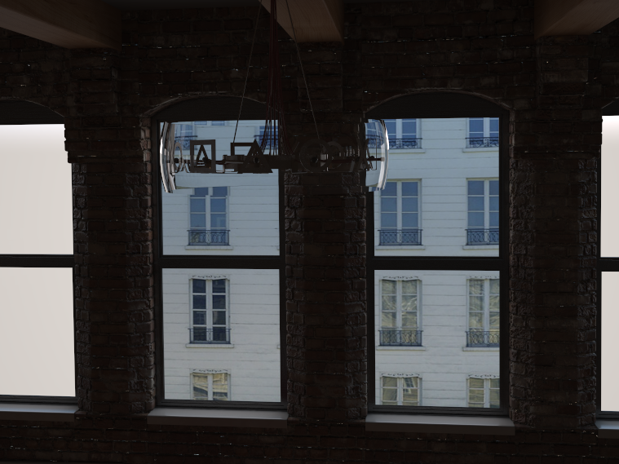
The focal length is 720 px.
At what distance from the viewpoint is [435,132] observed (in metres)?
4.75

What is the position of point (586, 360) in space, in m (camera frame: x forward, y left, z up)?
(4.64, -1.76, -0.81)

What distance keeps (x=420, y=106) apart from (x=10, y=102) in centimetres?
285

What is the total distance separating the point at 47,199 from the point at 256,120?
3.39 metres

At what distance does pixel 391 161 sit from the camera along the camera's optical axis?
4800 millimetres

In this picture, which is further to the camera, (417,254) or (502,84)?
(417,254)

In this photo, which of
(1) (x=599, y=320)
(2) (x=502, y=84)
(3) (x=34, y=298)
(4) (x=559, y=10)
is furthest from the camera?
(3) (x=34, y=298)

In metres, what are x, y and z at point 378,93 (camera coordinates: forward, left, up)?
(4.53, -0.44, 0.88)

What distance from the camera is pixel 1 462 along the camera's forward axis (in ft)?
16.8

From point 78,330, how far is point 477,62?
3.22 m

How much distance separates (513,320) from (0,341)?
3.56 m

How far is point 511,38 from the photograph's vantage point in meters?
4.40

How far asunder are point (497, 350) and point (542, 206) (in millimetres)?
1010

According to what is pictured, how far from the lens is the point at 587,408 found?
4678 millimetres

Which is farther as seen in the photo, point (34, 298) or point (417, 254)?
point (34, 298)

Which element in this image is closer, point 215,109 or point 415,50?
point 415,50

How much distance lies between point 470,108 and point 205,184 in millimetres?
2868

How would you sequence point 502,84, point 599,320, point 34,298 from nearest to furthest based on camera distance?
point 502,84 → point 599,320 → point 34,298

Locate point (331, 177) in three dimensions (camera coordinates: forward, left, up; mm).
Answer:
(2223, -68, 169)

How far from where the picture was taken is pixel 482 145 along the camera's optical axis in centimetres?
472

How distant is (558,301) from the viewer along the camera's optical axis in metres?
4.58

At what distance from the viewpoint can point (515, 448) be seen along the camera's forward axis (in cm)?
472

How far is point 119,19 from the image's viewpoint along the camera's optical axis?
4.63 metres
